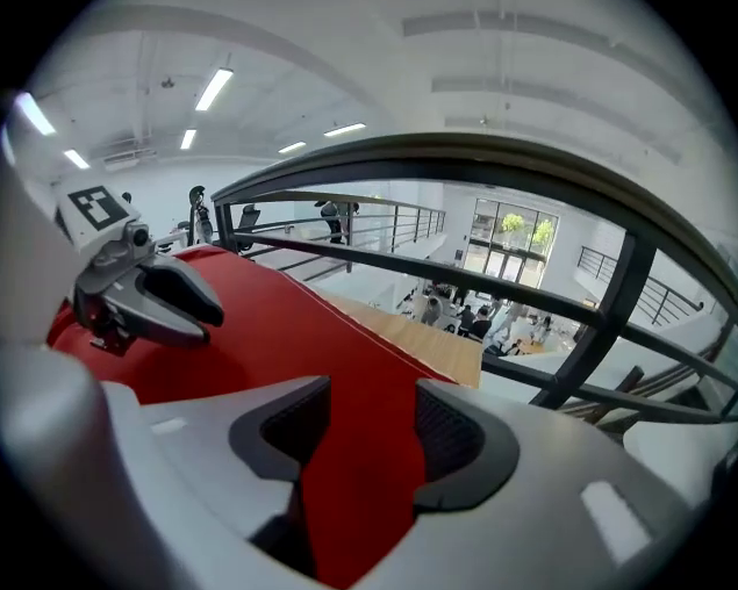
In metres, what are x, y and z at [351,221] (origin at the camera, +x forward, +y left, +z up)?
(1.855, 0.194, 0.818)

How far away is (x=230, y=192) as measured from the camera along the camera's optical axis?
0.57 m

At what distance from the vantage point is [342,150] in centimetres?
28.3

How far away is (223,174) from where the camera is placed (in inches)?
152.65

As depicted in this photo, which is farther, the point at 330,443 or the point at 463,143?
the point at 463,143

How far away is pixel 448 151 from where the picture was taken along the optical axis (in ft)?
0.65

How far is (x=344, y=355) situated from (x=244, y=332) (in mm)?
126

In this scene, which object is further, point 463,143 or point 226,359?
point 463,143

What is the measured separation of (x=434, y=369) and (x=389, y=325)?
0.08 meters

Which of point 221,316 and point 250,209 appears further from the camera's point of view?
point 250,209

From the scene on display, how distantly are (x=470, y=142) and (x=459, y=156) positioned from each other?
27mm

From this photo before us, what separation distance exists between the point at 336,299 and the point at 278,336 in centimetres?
10.8

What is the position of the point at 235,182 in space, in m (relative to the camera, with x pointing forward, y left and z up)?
(0.535, 0.539, 0.451)

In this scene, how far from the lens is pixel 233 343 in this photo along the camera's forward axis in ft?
0.54

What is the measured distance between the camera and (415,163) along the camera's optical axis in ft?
0.77

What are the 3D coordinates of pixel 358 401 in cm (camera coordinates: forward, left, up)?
(12.9, 0.9, -8.6)

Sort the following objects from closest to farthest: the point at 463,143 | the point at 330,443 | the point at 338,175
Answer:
the point at 330,443 < the point at 463,143 < the point at 338,175

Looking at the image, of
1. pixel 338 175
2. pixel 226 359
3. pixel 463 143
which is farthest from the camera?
pixel 338 175

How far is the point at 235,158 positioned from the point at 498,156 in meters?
7.14

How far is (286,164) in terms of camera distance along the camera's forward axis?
0.37 meters

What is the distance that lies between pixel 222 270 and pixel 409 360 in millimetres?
478

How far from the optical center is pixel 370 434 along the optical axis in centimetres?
9.7

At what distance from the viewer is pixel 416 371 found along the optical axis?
6.02 inches
